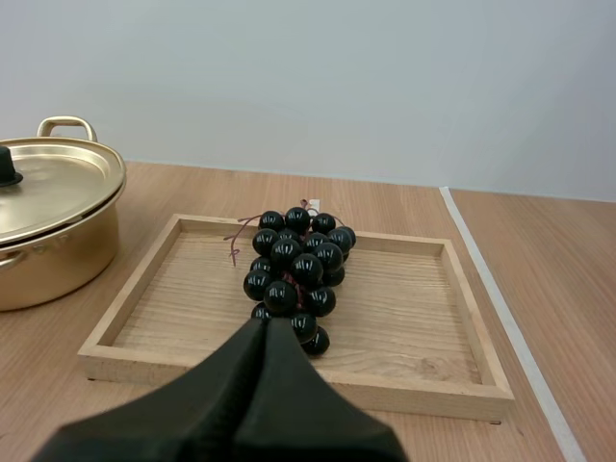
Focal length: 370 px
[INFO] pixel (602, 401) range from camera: 24.3cm.
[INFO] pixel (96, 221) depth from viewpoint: 27.4cm.
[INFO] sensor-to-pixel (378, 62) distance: 39.4cm.
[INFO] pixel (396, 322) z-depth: 27.6cm.
